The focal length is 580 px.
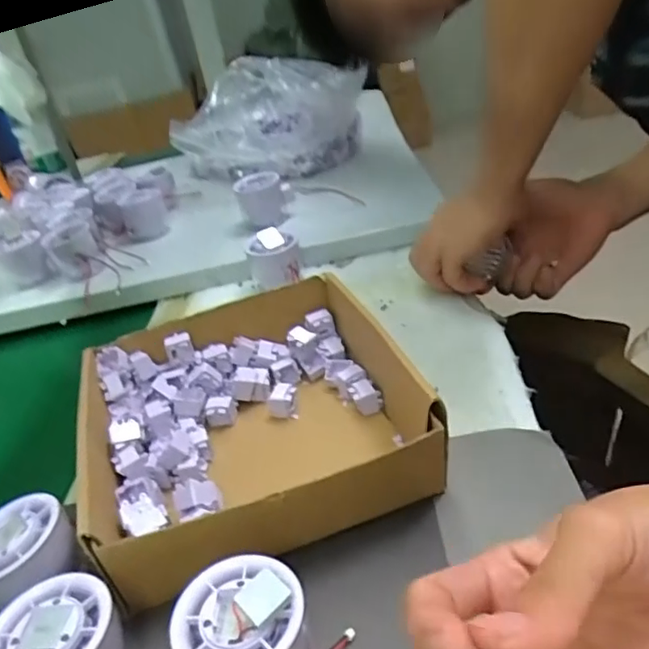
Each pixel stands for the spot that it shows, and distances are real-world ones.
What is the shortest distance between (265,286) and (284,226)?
14.2 cm

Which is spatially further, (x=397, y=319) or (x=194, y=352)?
(x=397, y=319)

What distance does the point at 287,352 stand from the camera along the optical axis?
0.478m

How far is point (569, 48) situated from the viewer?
0.431 m

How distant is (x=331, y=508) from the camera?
32.1 centimetres

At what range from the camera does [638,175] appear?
547mm

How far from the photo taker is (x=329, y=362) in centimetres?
46.7

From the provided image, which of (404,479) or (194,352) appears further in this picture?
(194,352)

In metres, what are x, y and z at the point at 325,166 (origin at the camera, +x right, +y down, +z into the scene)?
(0.002, -0.229, 0.845)

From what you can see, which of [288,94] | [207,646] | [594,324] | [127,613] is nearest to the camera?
[207,646]

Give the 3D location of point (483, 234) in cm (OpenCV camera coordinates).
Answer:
(13.4, -7.6, 49.0)

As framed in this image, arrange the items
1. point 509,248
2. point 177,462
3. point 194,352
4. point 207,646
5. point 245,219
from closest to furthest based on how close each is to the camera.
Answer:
point 207,646 → point 177,462 → point 194,352 → point 509,248 → point 245,219

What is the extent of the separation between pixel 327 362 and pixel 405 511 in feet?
0.500

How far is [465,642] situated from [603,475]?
3.552 feet

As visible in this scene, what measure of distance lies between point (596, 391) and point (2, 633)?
0.833 metres

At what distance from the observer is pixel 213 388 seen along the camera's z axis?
0.449 meters

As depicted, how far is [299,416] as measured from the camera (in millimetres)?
439

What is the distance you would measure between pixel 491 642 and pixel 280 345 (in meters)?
0.341

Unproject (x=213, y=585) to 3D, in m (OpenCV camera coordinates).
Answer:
(-0.051, 0.121, 0.269)

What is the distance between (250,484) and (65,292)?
396 mm

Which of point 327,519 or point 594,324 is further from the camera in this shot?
point 594,324

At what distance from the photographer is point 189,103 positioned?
2728mm

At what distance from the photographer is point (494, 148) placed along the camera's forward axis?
61.4 centimetres
